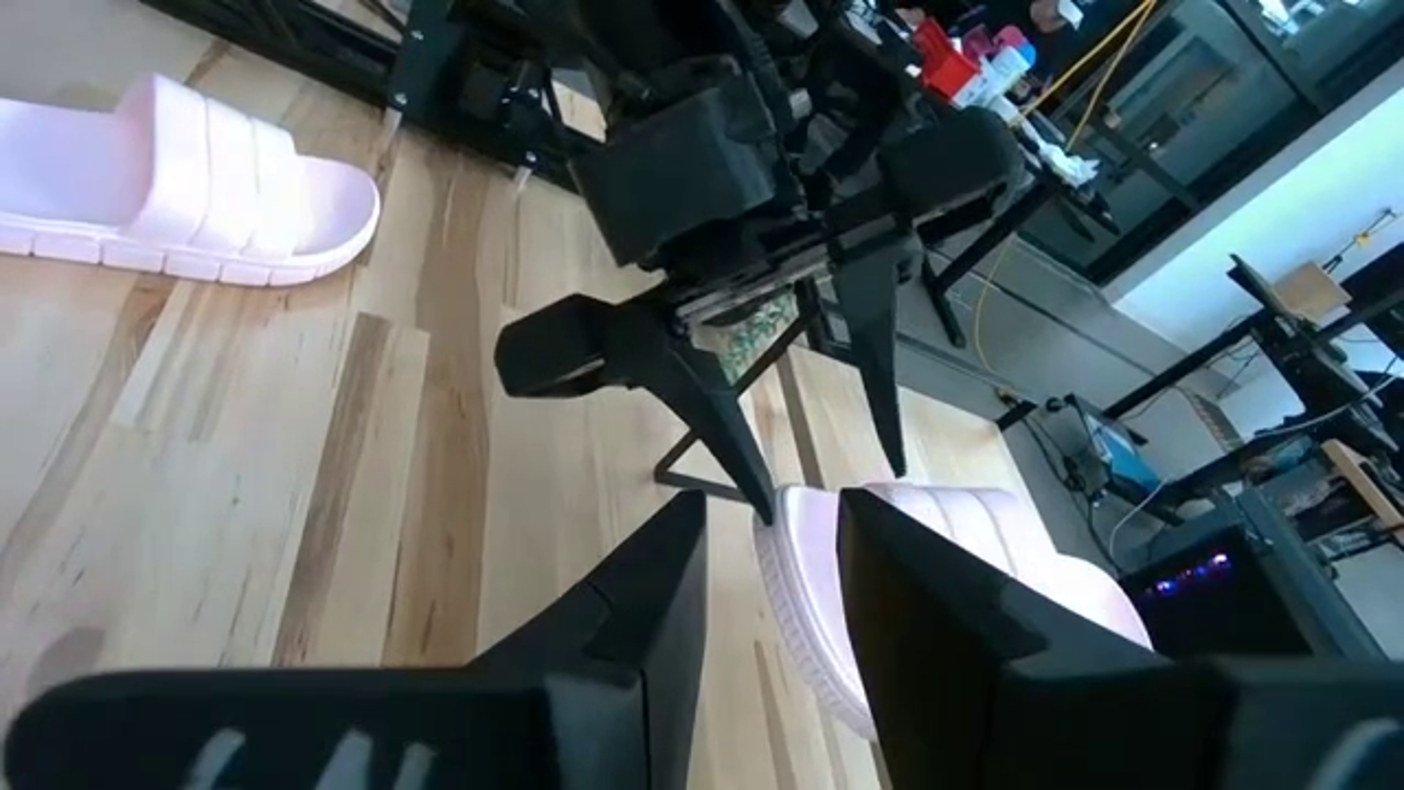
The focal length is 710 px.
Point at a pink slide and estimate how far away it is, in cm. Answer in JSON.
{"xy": [163, 185], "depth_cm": 34.2}
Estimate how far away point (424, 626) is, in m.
0.344
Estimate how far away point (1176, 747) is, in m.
0.041
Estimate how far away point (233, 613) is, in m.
0.302
